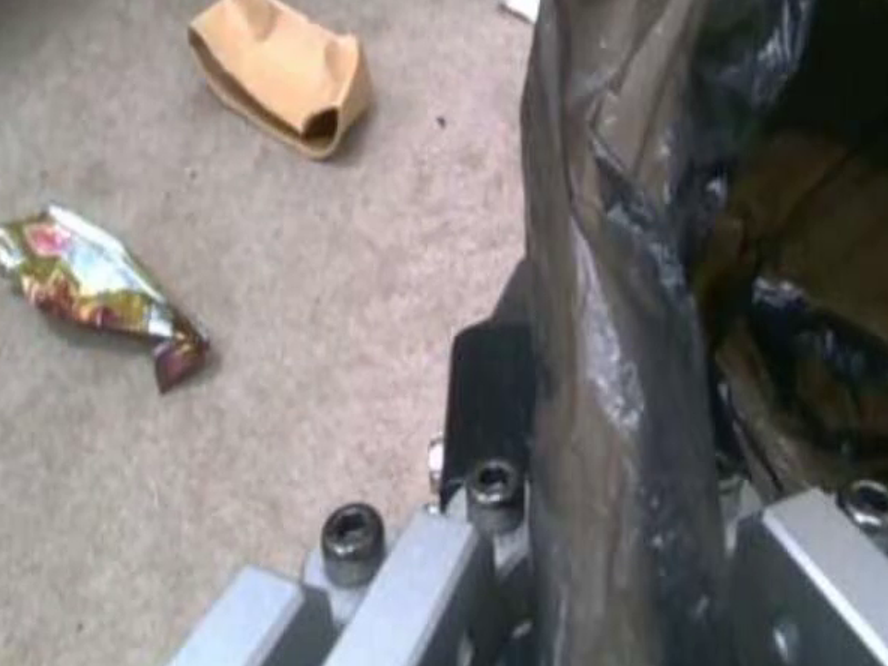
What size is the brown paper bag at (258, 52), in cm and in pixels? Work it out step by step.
True size ~ 18.0 cm
Edge pixels: (197, 16), (360, 114)
Apparent size = sqrt((360 - 197)**2 + (114 - 16)**2) = 190 px
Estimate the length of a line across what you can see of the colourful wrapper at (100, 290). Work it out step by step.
True size ~ 6.2 cm
Edge pixels: (78, 324), (127, 251)
Apparent size = sqrt((127 - 78)**2 + (324 - 251)**2) = 88 px
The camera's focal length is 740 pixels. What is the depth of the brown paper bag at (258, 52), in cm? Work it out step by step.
Depth = focal length * true size / apparent size = 740 * 18.0 / 190 = 70.1 cm
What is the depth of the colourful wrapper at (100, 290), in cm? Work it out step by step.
Depth = focal length * true size / apparent size = 740 * 6.2 / 88 = 52.1 cm
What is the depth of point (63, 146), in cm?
66.7
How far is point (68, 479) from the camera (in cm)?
46.9
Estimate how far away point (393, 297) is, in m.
0.570
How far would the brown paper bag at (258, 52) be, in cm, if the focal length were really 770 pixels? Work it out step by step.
Depth = focal length * true size / apparent size = 770 * 18.0 / 190 = 72.9 cm
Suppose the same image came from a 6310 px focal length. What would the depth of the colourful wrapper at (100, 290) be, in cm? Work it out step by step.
Depth = focal length * true size / apparent size = 6310 * 6.2 / 88 = 444.6 cm
